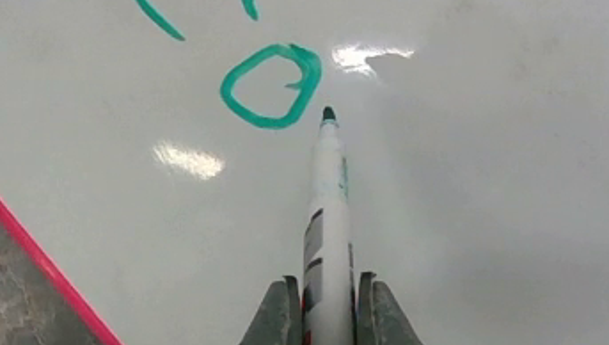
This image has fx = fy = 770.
How far does the spot at pixel x=467, y=269 lie from the point of view of this shot? Roughly is fine.
Answer:
222mm
How far does the spot at pixel x=194, y=159 lie from the point of view of this shot? Roughly is fine.
Answer:
234mm
How far does the spot at pixel x=467, y=54 lie from the point of view of this shot? Roughly is fine.
Answer:
198mm
How far does the spot at pixel x=277, y=304 lie from the point of view of this shot? Roughly is fine.
Answer:
118mm
How far does the spot at pixel x=450, y=112 lie from the point of view of this shot? Roughly is fine.
Answer:
206mm
How far does the spot at pixel x=197, y=207 lie from the point of view of this shot? Roughly is fine.
Answer:
240mm
please estimate depth for the spot at pixel x=146, y=203
Roughly is fine.
Answer:
245mm
How far off is the spot at pixel x=450, y=112 from the spot at pixel x=197, y=207? Roughly is fine.
Answer:
84mm
